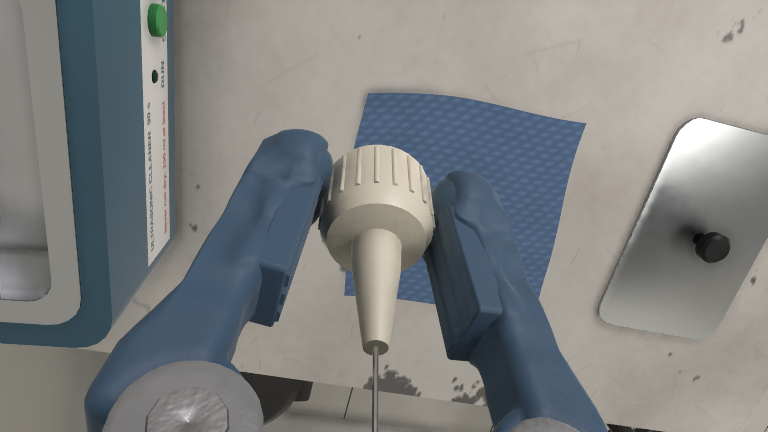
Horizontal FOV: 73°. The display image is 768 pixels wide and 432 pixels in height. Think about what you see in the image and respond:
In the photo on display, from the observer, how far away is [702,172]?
362mm

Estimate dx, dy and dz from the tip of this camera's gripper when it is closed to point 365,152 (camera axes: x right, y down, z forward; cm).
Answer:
(-0.2, -0.8, -1.0)

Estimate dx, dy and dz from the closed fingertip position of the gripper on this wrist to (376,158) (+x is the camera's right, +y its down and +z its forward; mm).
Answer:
(0, -7, -13)

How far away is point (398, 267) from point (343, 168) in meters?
0.026

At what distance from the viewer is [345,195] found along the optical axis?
0.104 m

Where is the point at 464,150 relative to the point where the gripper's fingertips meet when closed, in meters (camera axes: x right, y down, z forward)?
(0.056, -0.038, 0.221)

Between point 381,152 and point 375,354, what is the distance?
0.149 ft

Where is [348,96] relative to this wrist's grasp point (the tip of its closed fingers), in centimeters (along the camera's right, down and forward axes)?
(-2.1, -7.0, 20.3)

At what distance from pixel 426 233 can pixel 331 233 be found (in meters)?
0.020

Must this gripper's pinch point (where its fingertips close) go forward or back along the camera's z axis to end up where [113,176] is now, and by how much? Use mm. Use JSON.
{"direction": "forward", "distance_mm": 109}

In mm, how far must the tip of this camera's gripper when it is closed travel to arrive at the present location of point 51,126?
164

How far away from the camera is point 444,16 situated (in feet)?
1.025

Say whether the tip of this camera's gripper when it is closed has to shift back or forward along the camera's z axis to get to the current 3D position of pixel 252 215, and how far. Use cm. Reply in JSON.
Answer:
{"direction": "back", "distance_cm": 2.8}

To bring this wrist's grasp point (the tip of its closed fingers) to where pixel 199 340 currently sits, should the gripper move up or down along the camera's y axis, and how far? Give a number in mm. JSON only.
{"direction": "down", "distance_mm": 23}

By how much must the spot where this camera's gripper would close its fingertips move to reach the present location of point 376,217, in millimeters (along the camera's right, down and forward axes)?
(0, 6, -20)

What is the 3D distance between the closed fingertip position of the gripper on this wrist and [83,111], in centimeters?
15.4

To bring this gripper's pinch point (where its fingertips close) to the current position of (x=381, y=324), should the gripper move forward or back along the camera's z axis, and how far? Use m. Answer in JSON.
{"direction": "back", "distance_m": 0.034}

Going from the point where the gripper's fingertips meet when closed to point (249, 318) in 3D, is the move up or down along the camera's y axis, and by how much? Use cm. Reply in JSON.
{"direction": "down", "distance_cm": 2.4}

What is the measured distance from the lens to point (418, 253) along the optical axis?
110 mm

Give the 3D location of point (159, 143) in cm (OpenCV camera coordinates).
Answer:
(-12.7, -4.1, 29.1)
